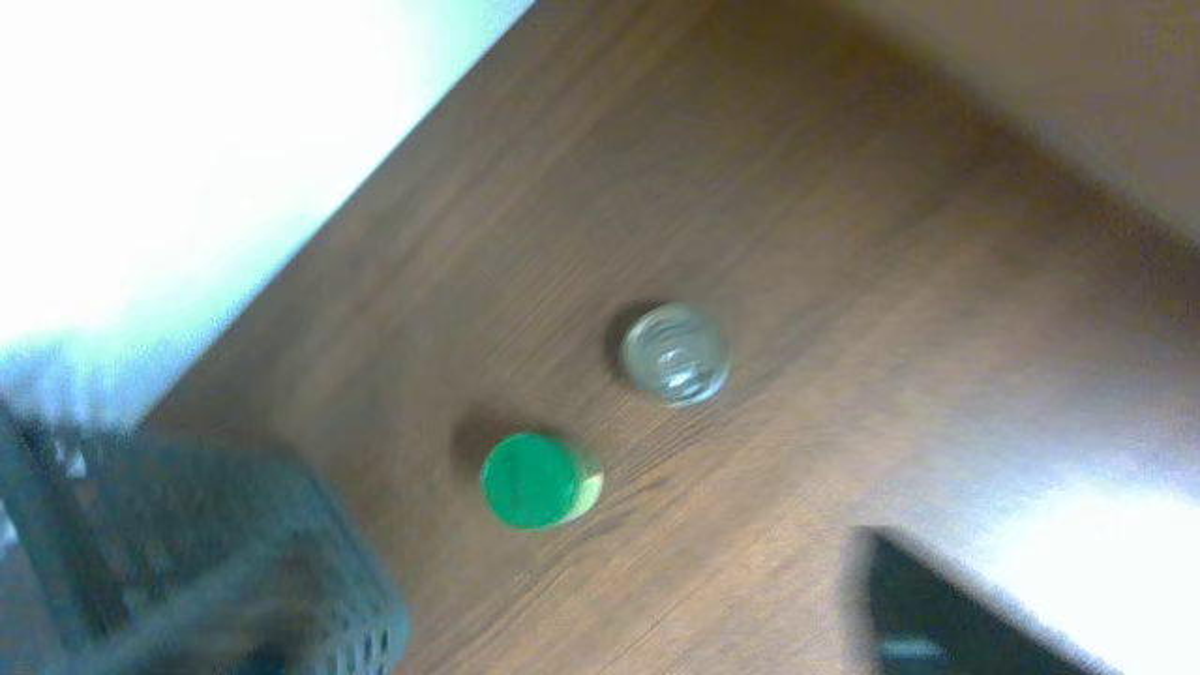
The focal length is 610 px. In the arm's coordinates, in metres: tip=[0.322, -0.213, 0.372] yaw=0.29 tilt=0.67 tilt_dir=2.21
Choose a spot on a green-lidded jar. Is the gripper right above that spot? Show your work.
Green-lidded jar: pixel (539, 479)
Going straight down, the gripper lands at: (730, 475)
Offset right in the picture ≈ -0.125 m
Offset up in the picture ≈ -0.001 m
Picture right, in the arm's axes = (cos(yaw), sin(yaw)) = (cos(0.29), sin(0.29)) = (0.958, 0.286)
Picture up, in the arm's axes = (-sin(yaw), cos(yaw)) = (-0.286, 0.958)
Move = offset right · picture right + offset up · picture up = -0.125 · (0.958, 0.286) + (-0.001) · (-0.286, 0.958) = (-0.119, -0.037) m
Goal = tip + move = (0.322, -0.213) + (-0.119, -0.037) = (0.203, -0.250) m
Distance to move = √((-0.119)² + (-0.037)²) = 0.125 m
Lined up (within 0.02 m)? 0.125 ≥ 0.02, so no
